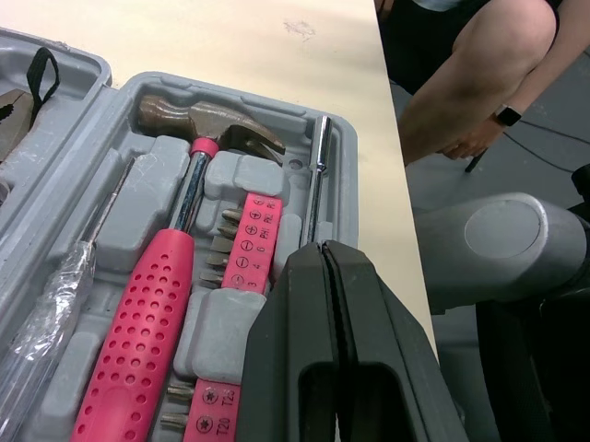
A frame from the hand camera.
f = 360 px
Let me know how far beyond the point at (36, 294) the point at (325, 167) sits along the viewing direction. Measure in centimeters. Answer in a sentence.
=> The range offset of the point at (325, 167) beyond the point at (36, 294) is 5.4 centimetres.
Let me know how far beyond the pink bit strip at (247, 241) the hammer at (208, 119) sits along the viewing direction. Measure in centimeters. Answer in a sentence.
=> The range offset of the hammer at (208, 119) beyond the pink bit strip at (247, 241) is 3.4 centimetres.
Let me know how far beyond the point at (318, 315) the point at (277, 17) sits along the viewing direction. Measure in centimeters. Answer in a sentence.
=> The range offset of the point at (277, 17) beyond the point at (318, 315) is 21.2 centimetres.
